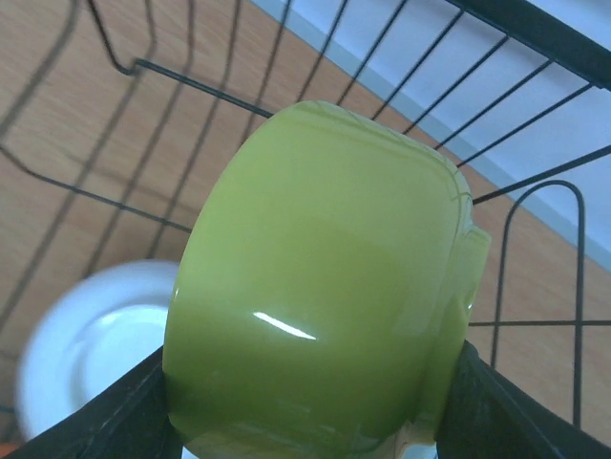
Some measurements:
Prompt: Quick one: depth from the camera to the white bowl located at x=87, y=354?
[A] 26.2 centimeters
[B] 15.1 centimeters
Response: [B] 15.1 centimeters

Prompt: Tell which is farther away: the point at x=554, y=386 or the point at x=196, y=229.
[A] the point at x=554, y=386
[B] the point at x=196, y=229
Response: [A] the point at x=554, y=386

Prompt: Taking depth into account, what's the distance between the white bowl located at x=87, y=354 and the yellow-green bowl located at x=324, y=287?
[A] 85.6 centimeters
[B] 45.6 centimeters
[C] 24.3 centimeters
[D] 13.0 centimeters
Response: [D] 13.0 centimeters

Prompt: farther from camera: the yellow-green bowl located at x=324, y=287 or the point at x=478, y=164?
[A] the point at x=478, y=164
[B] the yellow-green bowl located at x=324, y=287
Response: [A] the point at x=478, y=164

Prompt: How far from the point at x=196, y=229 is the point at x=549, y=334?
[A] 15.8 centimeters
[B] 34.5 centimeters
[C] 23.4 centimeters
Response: [B] 34.5 centimeters

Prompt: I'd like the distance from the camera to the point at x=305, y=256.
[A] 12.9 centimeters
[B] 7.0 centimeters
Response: [B] 7.0 centimeters

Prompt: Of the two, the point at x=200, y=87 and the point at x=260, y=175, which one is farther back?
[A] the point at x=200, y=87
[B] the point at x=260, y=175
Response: [A] the point at x=200, y=87

